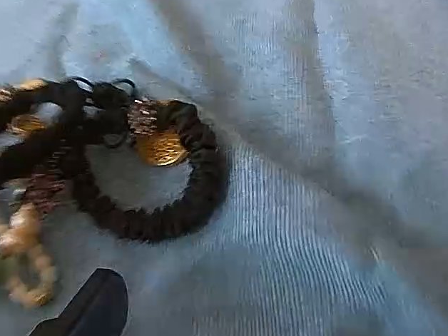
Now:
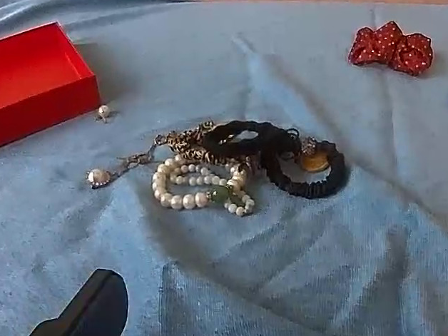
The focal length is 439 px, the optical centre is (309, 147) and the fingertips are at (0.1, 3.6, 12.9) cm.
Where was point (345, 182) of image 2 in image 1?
[222, 195]
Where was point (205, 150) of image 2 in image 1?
out of view
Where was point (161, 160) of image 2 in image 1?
out of view
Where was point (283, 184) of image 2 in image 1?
[104, 215]
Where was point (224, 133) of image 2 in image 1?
out of view
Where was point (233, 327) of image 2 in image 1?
out of view
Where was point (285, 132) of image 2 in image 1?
[106, 92]
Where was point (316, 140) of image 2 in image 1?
[161, 99]
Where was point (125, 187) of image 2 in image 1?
out of view
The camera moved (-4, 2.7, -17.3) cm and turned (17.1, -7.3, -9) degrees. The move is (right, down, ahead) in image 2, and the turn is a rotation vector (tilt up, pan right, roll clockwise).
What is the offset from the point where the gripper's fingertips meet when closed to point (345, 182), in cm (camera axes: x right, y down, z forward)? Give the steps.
Same point in image 1: (222, 195)
Lens distortion: small
Corrected for the turn = (222, 195) rotated by (-17.1, 7.3, 9) degrees = (257, 323)
Disparity in y = 323 − 182 = 141 px
Pixels from centre = 323 − 147 = 176 px
Depth = (focal length × move down − pixels from centre × move ahead) / disparity = (439 × 2.7 − 176 × (-17.3)) / 141 = (1185.3 − (-3044.8)) / 141 = 4230.1 / 141 = 30.0 cm
Right of the camera = (x − centre x) × depth / focal length = (345 − 309) × 30.0 / 439 = 2.5 cm
Down from the camera = (y − centre y) × depth / focal length = (182 − 147) × 30.0 / 439 = 2.4 cm
Offset = (right, down, depth) − fingertips = (2.5, 2.4, 30.0) − (0.1, 3.6, 12.9) = (2.4, -1.2, 17.1) cm
Between the fingers? no
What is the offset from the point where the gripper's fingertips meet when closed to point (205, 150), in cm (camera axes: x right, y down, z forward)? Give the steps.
Same point in image 1: out of view, so can't triangulate
Depth by eye ≈ 31.2 cm
Right of the camera = (x − centre x) × depth / focal length = (205 − 309) × 31.2 / 439 = -7.4 cm
Down from the camera = (y − centre y) × depth / focal length = (150 − 147) × 31.2 / 439 = 0.2 cm
Offset = (right, down, depth) − fingertips = (-7.4, 0.2, 31.2) − (0.1, 3.6, 12.9) = (-7.5, -3.4, 18.3) cm
Between the fingers? no
